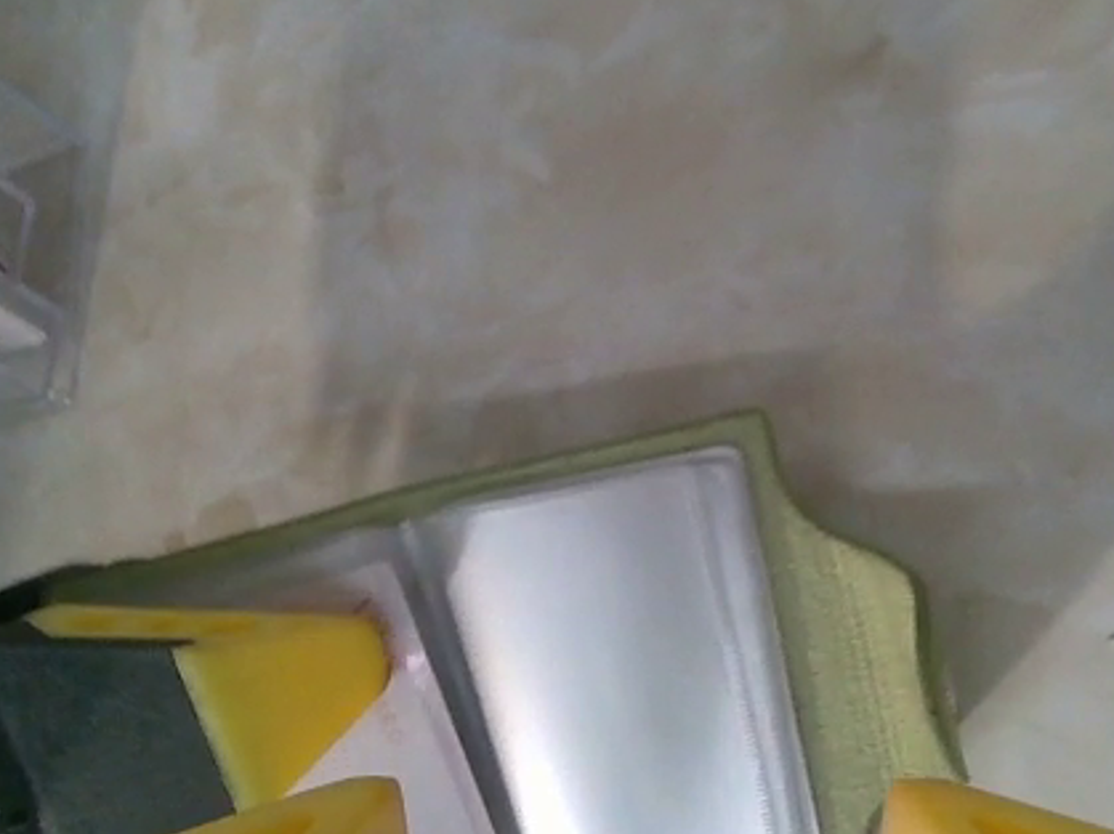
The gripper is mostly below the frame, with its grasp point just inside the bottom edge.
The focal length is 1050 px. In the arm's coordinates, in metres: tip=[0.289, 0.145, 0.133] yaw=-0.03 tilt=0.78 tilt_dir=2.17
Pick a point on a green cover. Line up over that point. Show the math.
Green cover: at (865, 675)
Spot straight below the gripper: (942, 713)
Gap right in the image ≈ -0.011 m
Gap up in the image ≈ 0.007 m
Image right, in the arm's axes = (cos(yaw), sin(yaw)) = (cos(-0.03), sin(-0.03)) = (1.000, -0.030)
Image up, in the arm's axes = (-sin(yaw), cos(yaw)) = (0.030, 1.000)
Move = gap right × image right + gap up × image up = -0.011 × (1.000, -0.030) + 0.007 × (0.030, 1.000) = (-0.011, 0.007) m
Goal = tip + move = (0.289, 0.145) + (-0.011, 0.007) = (0.278, 0.152) m
Length of the move = √((-0.011)² + 0.007²) = 0.013 m
Lined up already (within 0.02 m)? 0.013 < 0.02, so yes
